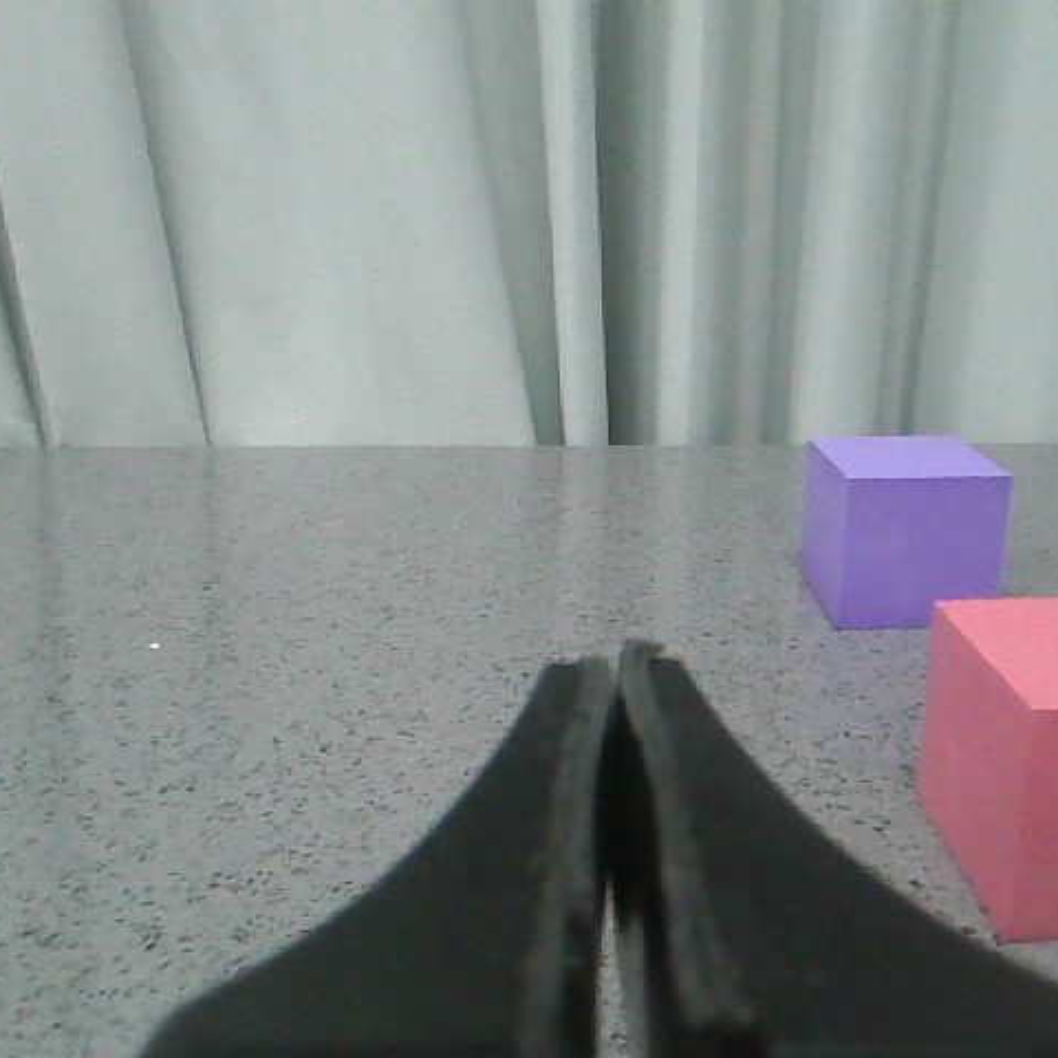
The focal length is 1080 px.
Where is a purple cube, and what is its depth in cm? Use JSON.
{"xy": [904, 512], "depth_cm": 39.3}
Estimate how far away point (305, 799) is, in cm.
30.0
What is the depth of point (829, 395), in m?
0.670
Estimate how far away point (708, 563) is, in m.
0.473
